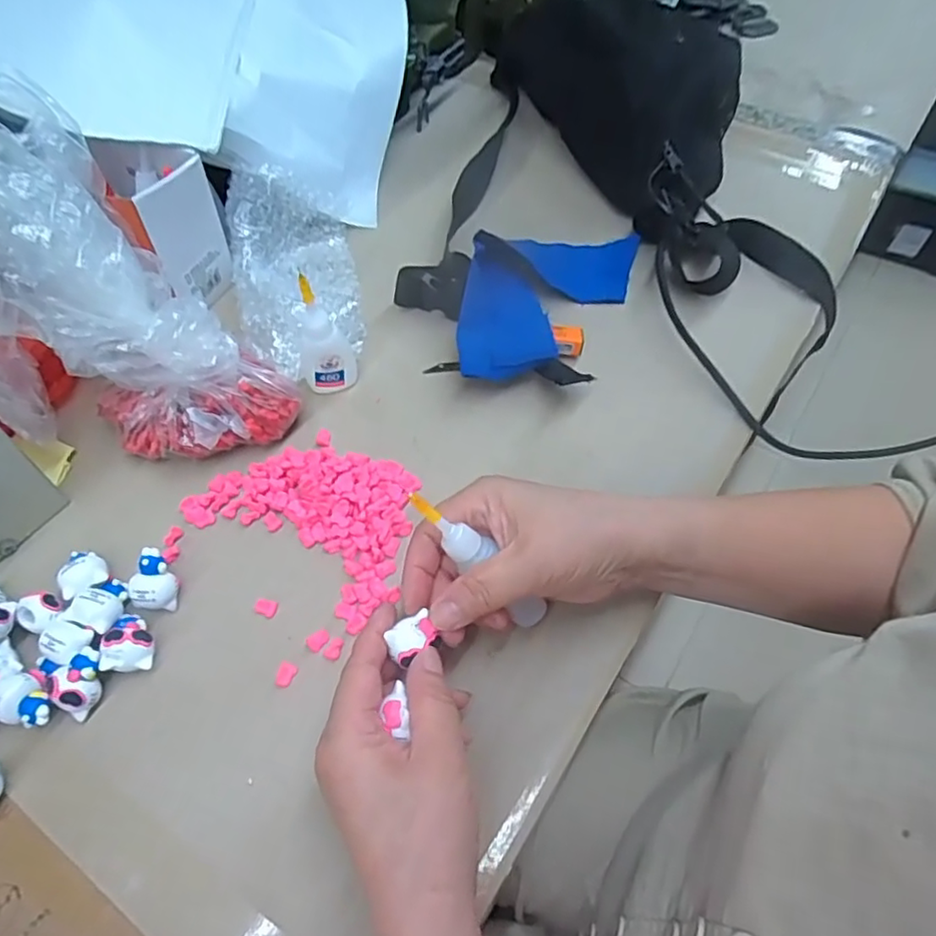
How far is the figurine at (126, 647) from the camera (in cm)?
32.7
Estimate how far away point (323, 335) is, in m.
0.381
